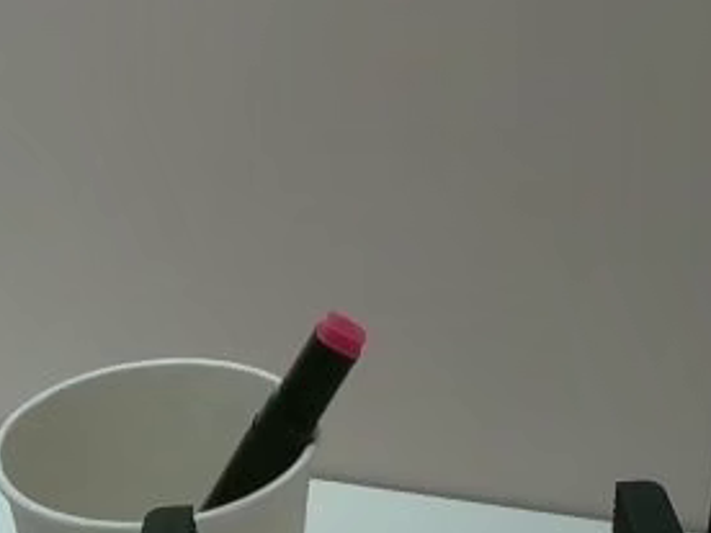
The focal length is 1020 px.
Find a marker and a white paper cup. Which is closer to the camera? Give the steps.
Marker: pixel (282, 428), depth ≈ 26.6 cm
White paper cup: pixel (122, 441), depth ≈ 30.9 cm
Comparison: 26.6 < 30.9
Closer to the camera: marker
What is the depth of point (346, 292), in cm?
42.0
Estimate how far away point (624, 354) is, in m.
0.40
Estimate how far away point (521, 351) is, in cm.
40.9
